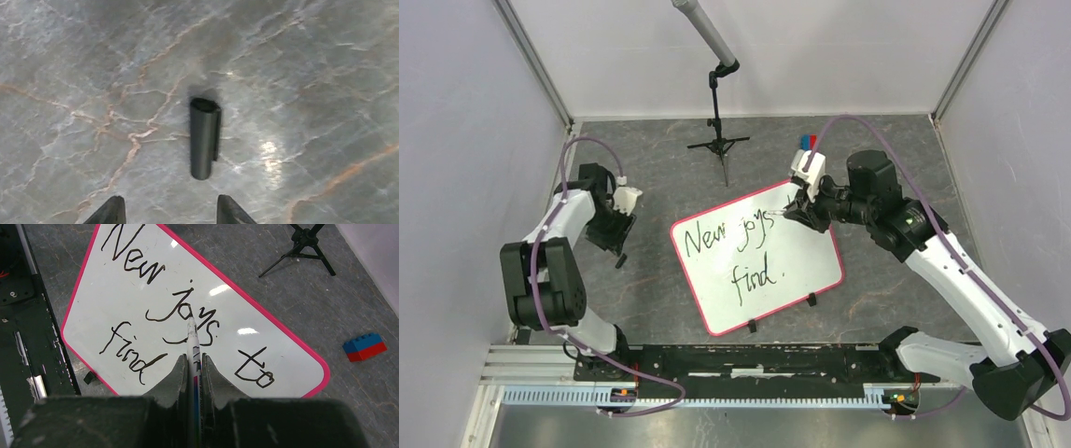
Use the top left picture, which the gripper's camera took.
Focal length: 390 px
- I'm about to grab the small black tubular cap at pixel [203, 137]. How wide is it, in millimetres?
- Roughly 14 mm.
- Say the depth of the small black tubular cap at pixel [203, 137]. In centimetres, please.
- Looks like 17.1 cm.
